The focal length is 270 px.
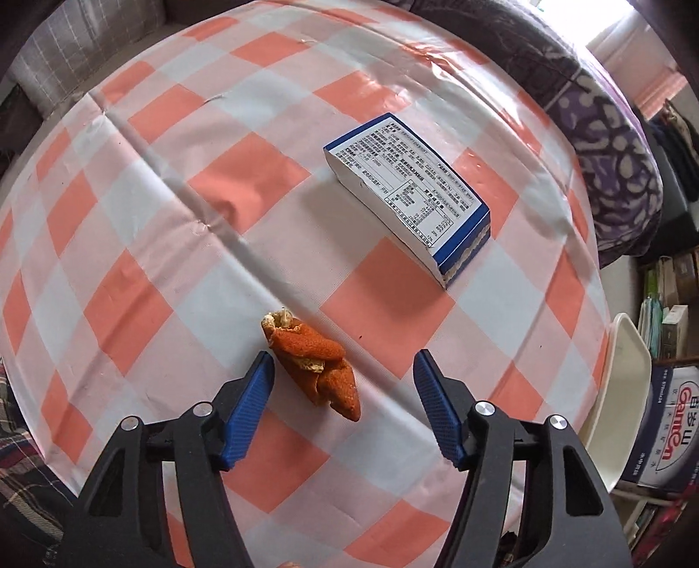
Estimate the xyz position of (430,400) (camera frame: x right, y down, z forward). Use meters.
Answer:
(0.034, 0.044, 0.096)

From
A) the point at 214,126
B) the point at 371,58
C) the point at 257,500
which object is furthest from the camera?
the point at 371,58

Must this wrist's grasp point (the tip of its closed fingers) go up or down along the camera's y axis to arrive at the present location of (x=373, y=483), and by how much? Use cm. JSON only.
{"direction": "down", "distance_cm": 7.3}

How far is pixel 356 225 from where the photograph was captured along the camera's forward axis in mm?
146

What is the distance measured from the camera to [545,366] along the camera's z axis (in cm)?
15.1

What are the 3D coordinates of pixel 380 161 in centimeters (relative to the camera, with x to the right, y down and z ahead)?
(2.0, -7.1, 13.6)

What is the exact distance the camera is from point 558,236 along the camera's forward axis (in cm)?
16.7

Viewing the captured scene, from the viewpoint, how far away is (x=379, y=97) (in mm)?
169

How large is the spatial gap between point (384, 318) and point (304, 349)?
4.8 centimetres

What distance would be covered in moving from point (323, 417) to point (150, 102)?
27.3 centimetres

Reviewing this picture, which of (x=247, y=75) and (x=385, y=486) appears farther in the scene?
(x=247, y=75)

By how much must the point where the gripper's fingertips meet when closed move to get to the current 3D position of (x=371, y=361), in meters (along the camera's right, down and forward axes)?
(0.014, 0.002, 0.003)

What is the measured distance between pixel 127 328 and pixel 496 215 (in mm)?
248

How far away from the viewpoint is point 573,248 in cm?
16.9

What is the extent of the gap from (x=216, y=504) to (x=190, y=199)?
0.496 ft

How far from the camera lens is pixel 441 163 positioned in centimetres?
14.2

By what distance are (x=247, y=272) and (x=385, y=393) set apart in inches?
3.73

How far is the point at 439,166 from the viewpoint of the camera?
14.1 cm

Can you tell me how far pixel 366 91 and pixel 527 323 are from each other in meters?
0.210

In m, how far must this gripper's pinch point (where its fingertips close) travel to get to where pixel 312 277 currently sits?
0.044

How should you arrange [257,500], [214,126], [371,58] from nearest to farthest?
[257,500] → [214,126] → [371,58]

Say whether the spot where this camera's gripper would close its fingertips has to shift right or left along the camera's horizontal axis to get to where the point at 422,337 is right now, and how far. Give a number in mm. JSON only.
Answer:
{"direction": "right", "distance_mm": 43}

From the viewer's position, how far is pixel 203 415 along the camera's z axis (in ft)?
0.225

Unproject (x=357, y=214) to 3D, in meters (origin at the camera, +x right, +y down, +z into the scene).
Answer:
(0.007, -0.042, 0.147)

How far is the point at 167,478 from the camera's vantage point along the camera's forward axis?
10.1cm

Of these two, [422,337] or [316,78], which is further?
[316,78]

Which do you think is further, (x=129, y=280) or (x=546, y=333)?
(x=546, y=333)
